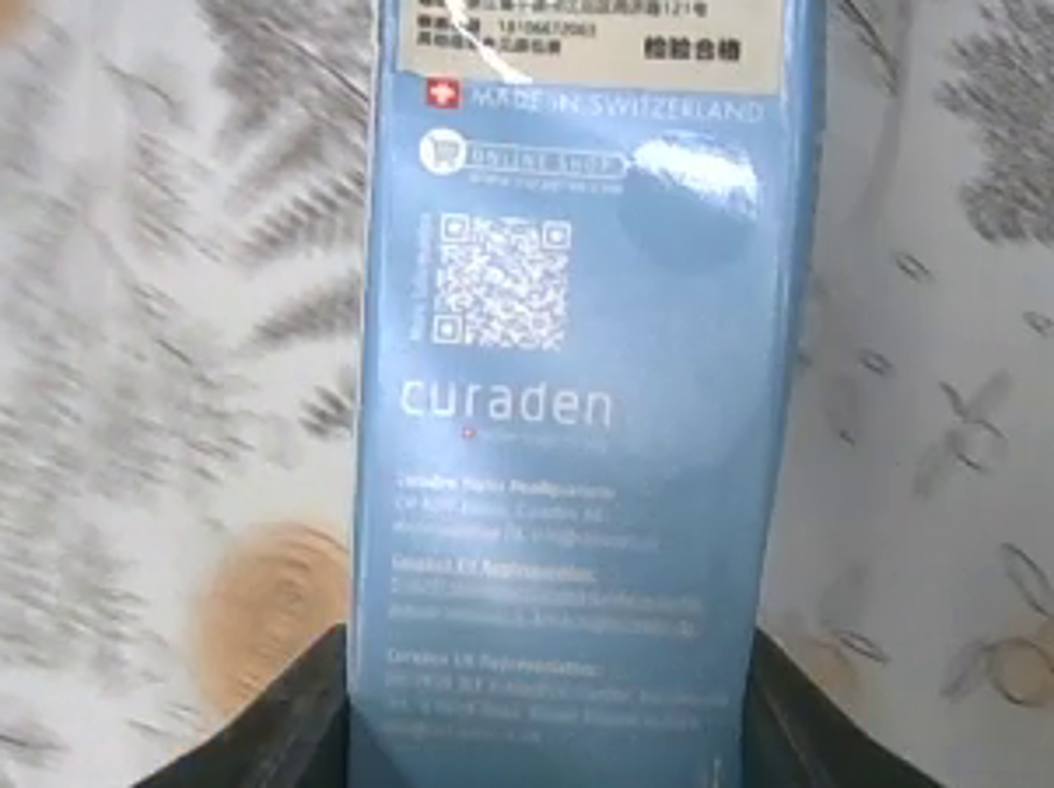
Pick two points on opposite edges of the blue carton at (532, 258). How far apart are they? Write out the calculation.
True size ≈ 3.8 cm
Opposite edges: (370, 251), (804, 272)
Size in pixels = √((804 − 370)² + (272 − 251)²) = 435 px
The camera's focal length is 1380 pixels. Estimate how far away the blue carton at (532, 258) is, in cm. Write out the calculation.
Depth = focal length × true size ÷ size in pixels = 1380 × 3.8 ÷ 435 = 12.1 cm
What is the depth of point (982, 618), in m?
0.193
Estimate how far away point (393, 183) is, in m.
0.119
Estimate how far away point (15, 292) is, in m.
0.295
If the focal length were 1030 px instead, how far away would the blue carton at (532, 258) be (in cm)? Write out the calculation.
Depth = focal length × true size ÷ size in pixels = 1030 × 3.8 ÷ 435 = 9.0 cm
